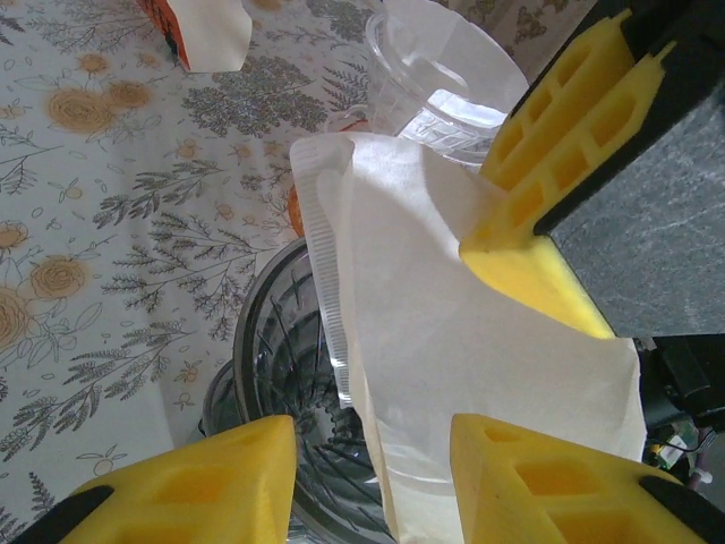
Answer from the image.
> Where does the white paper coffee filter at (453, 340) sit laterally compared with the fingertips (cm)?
Right: 2 cm.
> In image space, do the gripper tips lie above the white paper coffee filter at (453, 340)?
No.
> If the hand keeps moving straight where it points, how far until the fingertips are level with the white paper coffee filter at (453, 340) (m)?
0.03 m.
